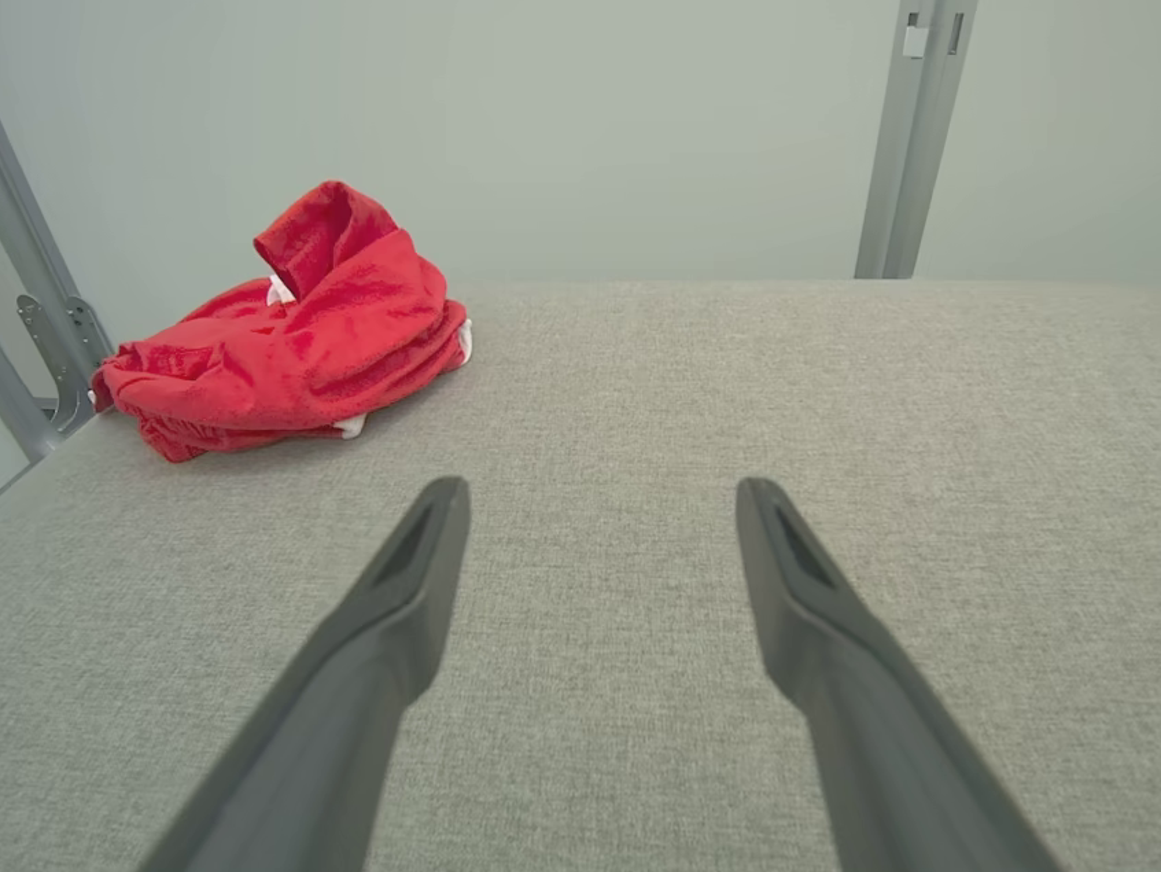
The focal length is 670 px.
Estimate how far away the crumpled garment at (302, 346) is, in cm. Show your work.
Real size: about 14.6 cm
Opposite edges: (165, 459), (417, 253)
Size in the image = sqrt((417 - 165)^2 + (459 - 253)^2) = 325 px
Depth = focal length * real size / size in the image = 670 * 14.6 / 325 = 30.1 cm
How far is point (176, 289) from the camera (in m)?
0.77
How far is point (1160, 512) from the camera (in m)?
0.23
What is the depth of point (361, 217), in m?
0.31
